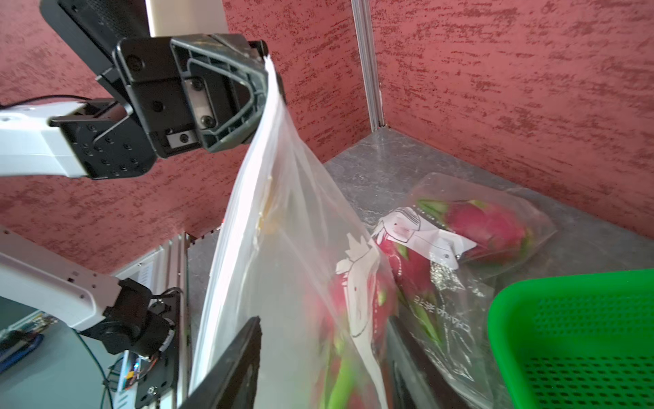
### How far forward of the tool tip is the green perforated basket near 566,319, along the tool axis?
0.121 m

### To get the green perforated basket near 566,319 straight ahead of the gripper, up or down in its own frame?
down

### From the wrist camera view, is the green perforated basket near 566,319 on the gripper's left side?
nope

